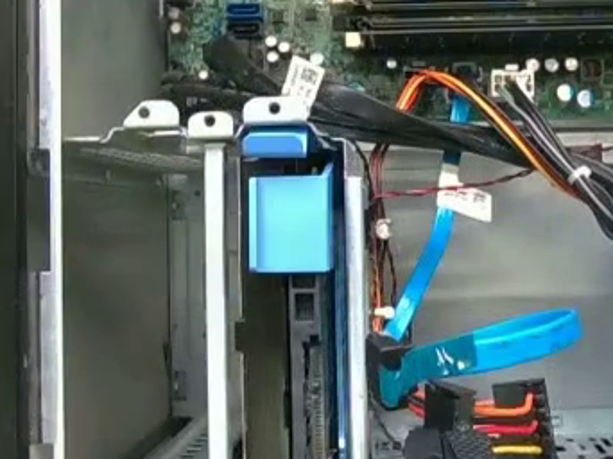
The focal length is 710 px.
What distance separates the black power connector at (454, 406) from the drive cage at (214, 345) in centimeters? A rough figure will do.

That's roughly 7 cm.

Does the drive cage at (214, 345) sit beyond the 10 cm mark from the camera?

Yes.

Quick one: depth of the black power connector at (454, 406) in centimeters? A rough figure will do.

The depth is 17 cm.

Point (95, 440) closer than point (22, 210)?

No.

